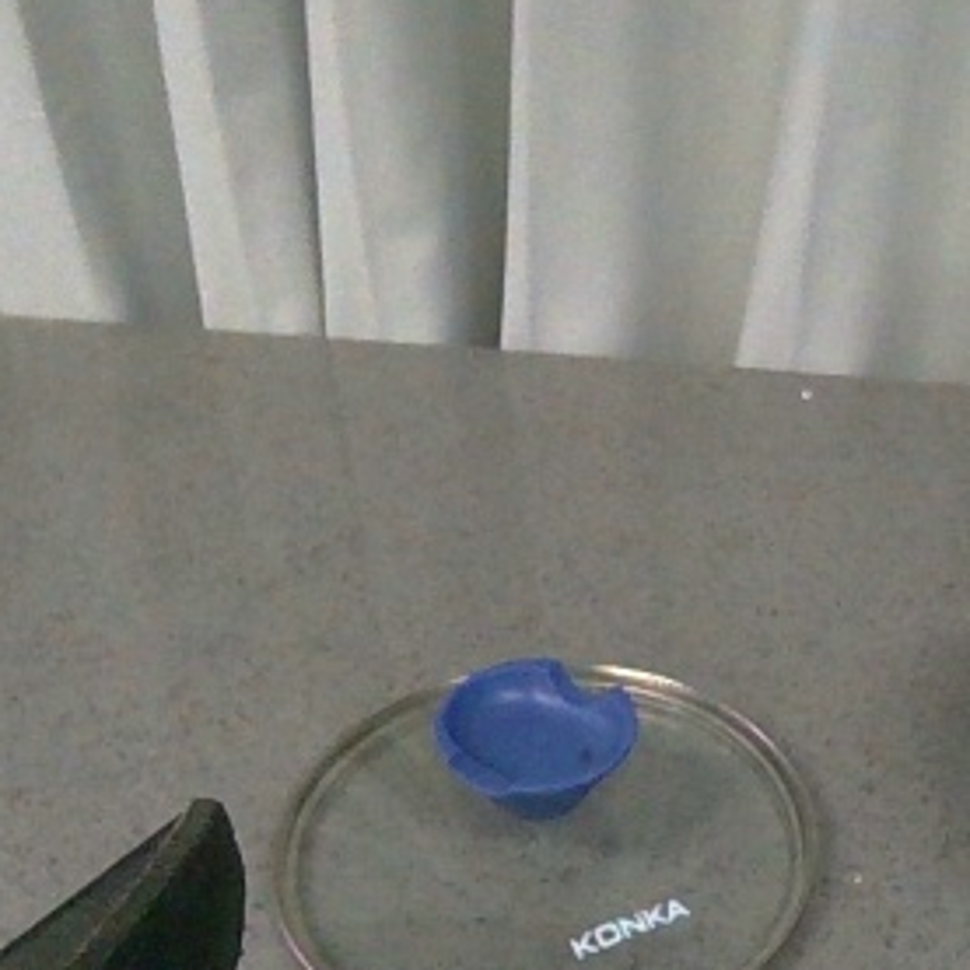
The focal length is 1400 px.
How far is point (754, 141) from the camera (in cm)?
70.4
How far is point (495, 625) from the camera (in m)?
0.55
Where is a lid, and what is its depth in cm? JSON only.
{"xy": [477, 929], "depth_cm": 41.5}
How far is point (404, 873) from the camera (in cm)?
43.5
